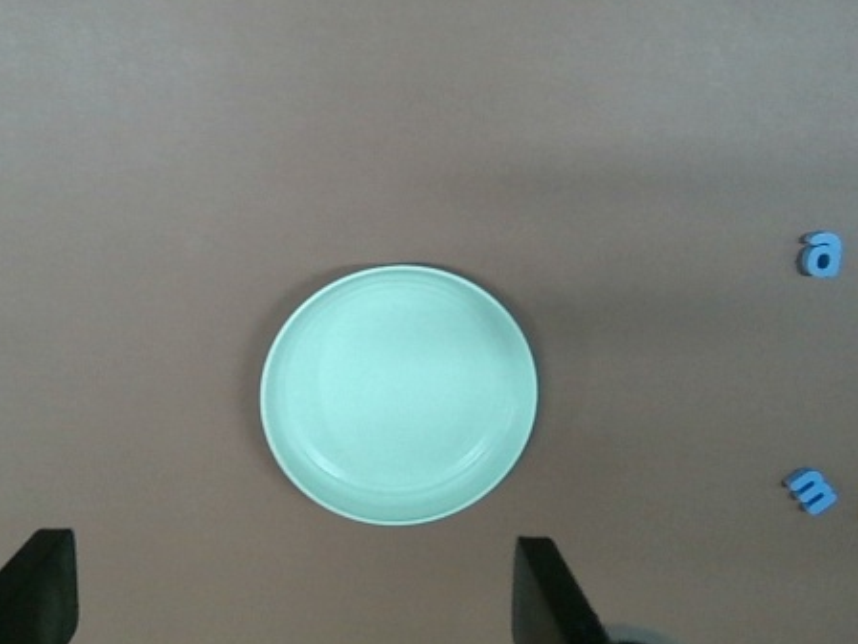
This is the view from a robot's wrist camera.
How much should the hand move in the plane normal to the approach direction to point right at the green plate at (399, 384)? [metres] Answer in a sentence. In the end effector's frame, pointing the fingers straight at the green plate at (399, 384) calls for a shift of 0.052 metres to the right and 0.041 metres down.
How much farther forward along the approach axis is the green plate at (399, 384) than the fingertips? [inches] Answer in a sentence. In the pointing direction, the distance still to close between the jaws and the green plate at (399, 384) is 15.3 inches.
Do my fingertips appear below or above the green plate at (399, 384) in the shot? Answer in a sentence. In the shot, the fingertips are below the green plate at (399, 384).
